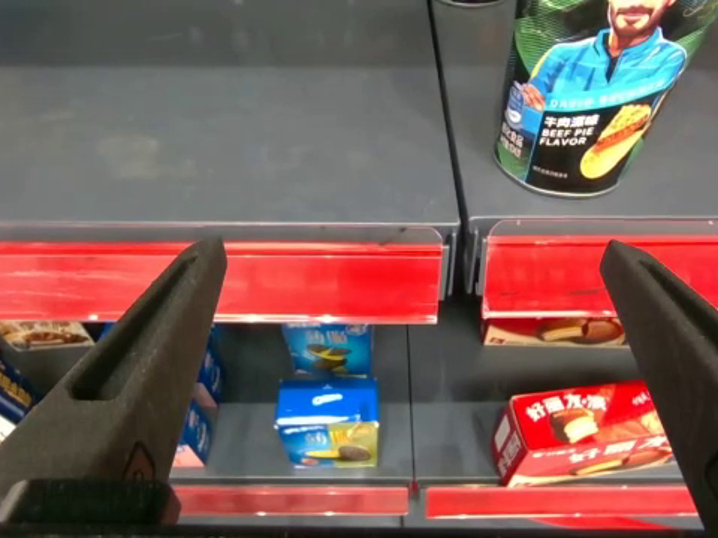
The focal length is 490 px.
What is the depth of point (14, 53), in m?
0.319
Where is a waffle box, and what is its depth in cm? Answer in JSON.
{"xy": [582, 432], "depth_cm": 47.1}
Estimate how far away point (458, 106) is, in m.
0.282
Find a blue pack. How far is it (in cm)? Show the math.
Pixel: (326, 413)
Edges: (275, 422), (377, 422)
Size in pixels = 377 - 275 = 102 px
Actual size ≈ 9.6 cm
Distance from the camera = focal length * actual size / size in pixels = 490 * 9.6 / 102 = 46.1 cm
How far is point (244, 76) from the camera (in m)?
0.302
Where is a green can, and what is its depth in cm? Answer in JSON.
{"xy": [602, 51], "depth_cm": 18.5}
